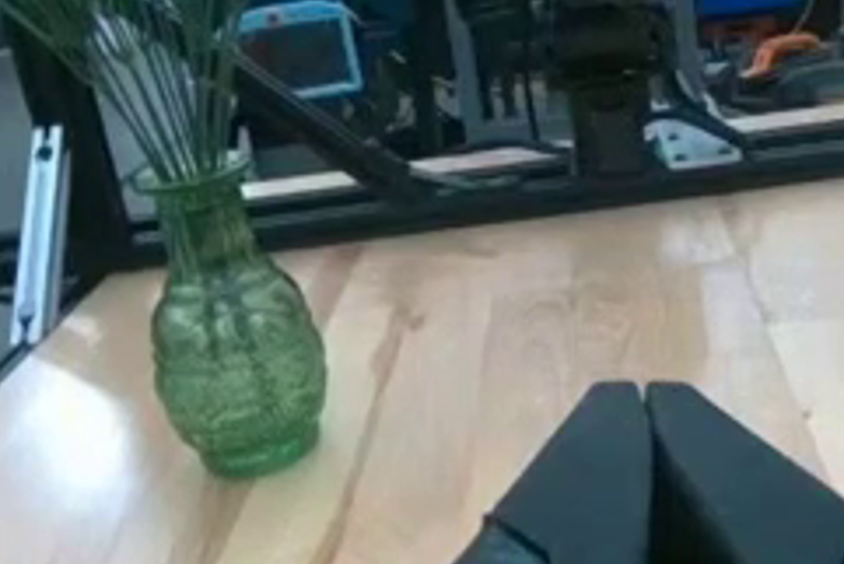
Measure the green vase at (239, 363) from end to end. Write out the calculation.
True size ~ 12.9 cm
Opposite edges: (226, 176), (247, 476)
Size in pixels = sqrt((247 - 226)**2 + (476 - 176)**2) = 301 px
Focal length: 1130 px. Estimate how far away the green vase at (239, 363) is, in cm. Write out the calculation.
Depth = focal length * true size / size in pixels = 1130 * 12.9 / 301 = 48.4 cm
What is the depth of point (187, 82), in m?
0.449
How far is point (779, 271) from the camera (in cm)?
62.0
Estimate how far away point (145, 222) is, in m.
0.805
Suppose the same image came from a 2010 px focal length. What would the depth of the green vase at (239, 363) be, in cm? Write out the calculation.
Depth = focal length * true size / size in pixels = 2010 * 12.9 / 301 = 86.1 cm
